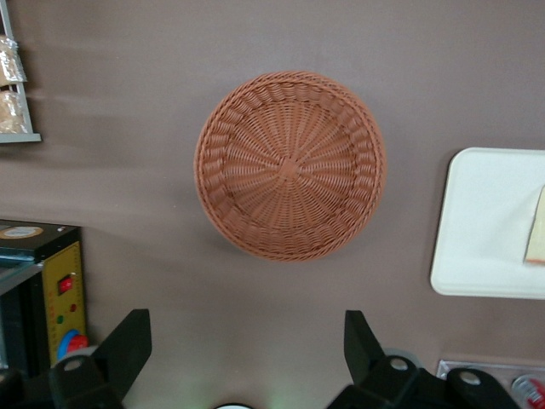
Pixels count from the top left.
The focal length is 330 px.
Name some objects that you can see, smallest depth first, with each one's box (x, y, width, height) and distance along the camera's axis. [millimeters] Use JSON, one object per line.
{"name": "black and yellow machine", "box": [0, 220, 88, 157], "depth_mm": 505}
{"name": "gray metal rack", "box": [0, 0, 42, 143], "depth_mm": 532}
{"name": "brown wicker basket", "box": [194, 72, 193, 189], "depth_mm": 548}
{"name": "white plastic tray", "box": [431, 147, 114, 152], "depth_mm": 562}

